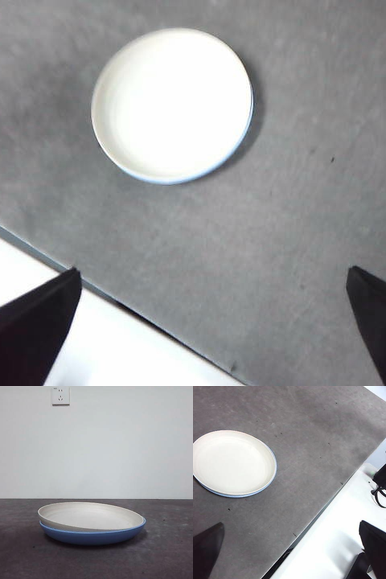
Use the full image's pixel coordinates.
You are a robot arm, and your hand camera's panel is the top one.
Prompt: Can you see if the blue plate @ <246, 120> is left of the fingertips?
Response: no

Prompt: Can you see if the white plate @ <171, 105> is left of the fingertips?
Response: yes

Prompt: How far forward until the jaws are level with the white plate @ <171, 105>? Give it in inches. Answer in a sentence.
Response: The axial distance from the jaws to the white plate @ <171, 105> is 15.1 inches.

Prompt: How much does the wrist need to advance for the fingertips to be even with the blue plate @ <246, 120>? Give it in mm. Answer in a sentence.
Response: Along where the gripper points, the separation between its tips and the blue plate @ <246, 120> is 328 millimetres.

